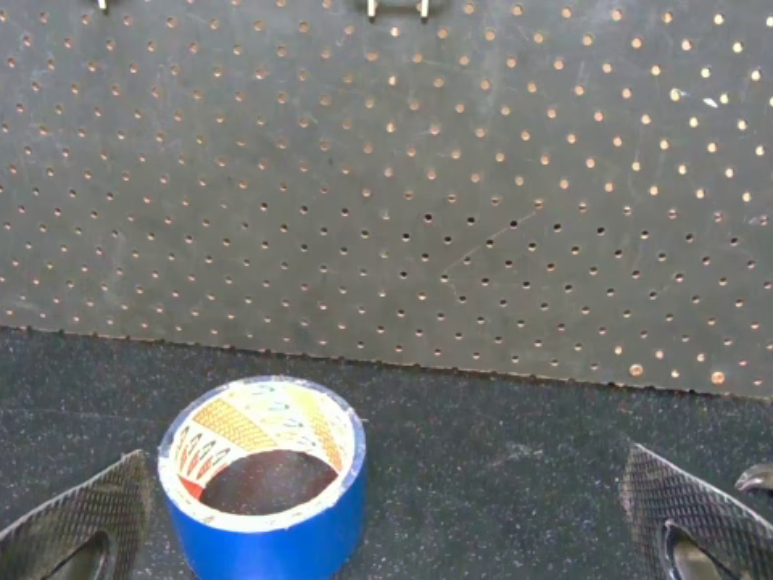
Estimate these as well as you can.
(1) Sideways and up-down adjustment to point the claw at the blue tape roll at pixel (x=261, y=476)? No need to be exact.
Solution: 3in left and 6in down
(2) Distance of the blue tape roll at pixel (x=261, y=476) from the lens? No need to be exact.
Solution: 11in
